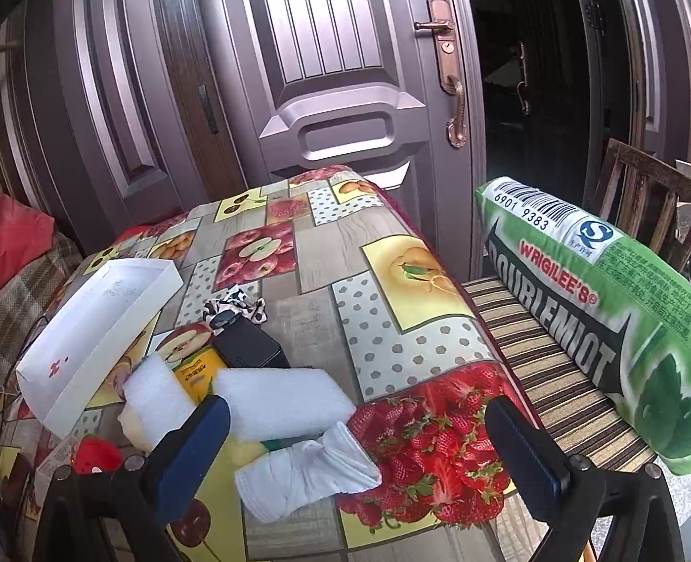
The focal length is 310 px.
### How much distance separates the camera from the rolled white sock? A rough figure will do. Say it as you would aloud.
fifteen centimetres

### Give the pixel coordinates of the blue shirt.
not in frame

### Checking: how far is the spot at (157, 167) from my camera right now? A rough figure will do. Say it as you would aloud.
eighty-one centimetres

